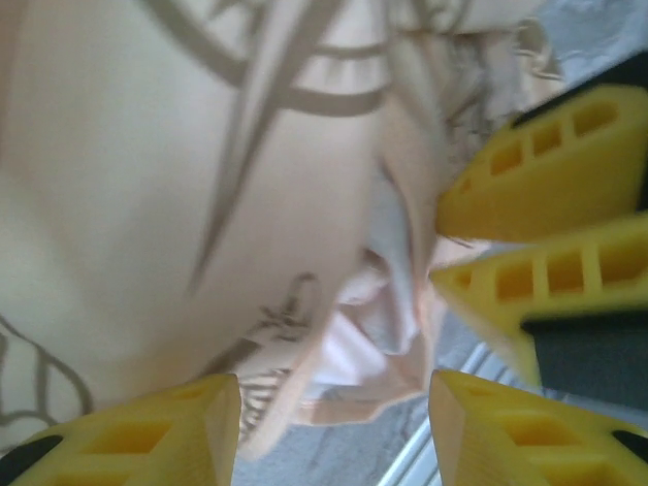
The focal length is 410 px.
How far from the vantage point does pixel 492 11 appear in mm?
113

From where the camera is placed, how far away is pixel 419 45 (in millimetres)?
109

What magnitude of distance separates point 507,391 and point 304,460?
0.460 ft

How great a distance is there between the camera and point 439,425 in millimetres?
86

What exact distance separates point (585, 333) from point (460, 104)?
79 millimetres

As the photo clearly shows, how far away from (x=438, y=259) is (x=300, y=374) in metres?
0.061

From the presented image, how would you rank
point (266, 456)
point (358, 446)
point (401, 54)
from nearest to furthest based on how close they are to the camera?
point (401, 54) < point (266, 456) < point (358, 446)

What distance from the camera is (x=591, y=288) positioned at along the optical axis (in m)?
0.082

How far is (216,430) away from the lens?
7.7 cm

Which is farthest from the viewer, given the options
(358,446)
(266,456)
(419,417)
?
(419,417)

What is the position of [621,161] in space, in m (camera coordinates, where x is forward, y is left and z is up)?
(0.099, -0.074, 0.020)

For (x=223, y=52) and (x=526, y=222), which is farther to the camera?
(x=526, y=222)

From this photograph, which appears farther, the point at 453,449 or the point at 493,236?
the point at 493,236

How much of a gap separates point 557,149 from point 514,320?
4.9cm

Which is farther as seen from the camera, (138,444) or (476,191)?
(476,191)

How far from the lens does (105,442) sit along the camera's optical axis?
6.7 centimetres

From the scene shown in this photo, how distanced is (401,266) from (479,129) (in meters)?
0.054

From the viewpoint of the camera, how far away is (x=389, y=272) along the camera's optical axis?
0.126 m

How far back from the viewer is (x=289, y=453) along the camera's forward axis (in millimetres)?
182

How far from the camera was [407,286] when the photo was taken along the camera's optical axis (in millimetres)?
133

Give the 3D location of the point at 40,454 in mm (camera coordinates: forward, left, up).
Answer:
(60, 42, -31)

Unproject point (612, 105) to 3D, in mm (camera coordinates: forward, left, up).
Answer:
(98, -71, 34)

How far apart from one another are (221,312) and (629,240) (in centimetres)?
8.7
